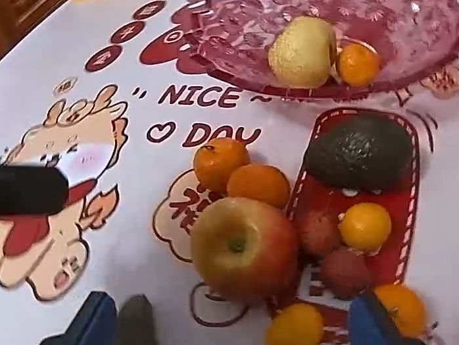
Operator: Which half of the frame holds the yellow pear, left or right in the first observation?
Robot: Right.
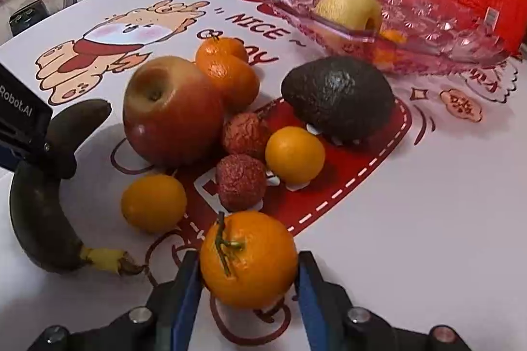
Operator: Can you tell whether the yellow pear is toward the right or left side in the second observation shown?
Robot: Right.
